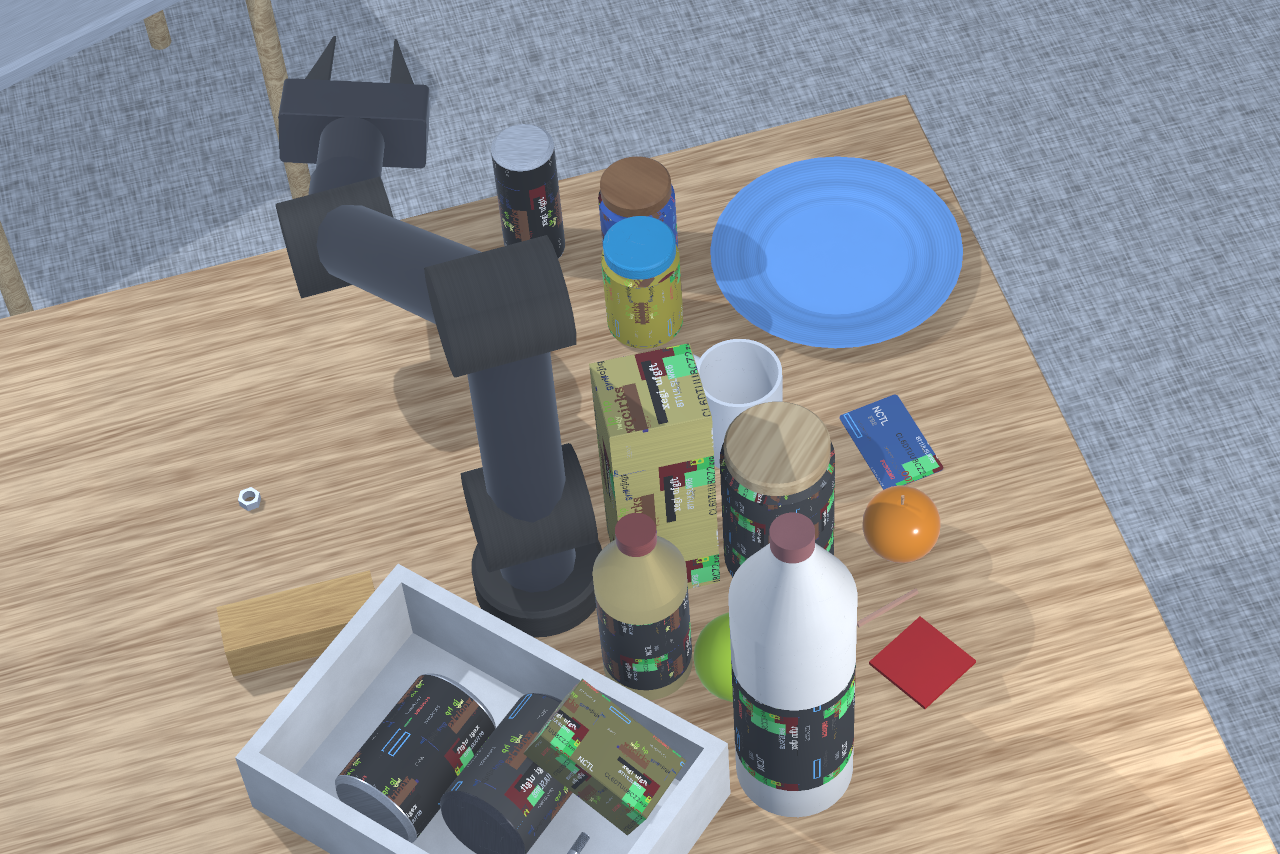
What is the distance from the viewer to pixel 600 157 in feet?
10.840

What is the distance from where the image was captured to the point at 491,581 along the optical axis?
2036 mm

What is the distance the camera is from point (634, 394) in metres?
1.907

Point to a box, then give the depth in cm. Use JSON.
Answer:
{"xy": [659, 451], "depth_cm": 191.0}

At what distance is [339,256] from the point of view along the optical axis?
6.571 ft

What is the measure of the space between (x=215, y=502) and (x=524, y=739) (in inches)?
15.54

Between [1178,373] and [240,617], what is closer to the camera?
[240,617]

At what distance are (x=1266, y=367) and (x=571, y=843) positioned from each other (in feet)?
4.649

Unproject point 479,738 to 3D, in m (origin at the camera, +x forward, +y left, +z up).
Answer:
(1.932, 0.119, -0.231)

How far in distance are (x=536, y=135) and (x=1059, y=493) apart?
20.68 inches

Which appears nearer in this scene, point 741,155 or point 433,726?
point 433,726

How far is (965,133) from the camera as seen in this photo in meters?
3.296

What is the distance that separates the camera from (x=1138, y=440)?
2996 millimetres

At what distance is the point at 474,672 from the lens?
2024 mm

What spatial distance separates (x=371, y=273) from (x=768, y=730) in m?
0.449

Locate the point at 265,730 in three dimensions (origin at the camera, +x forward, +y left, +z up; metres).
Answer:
(1.919, 0.276, -0.223)

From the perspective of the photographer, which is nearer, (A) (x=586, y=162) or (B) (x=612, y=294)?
(B) (x=612, y=294)

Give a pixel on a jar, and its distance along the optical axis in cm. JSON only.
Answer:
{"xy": [642, 282], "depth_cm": 213.9}

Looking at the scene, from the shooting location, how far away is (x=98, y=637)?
6.775 ft
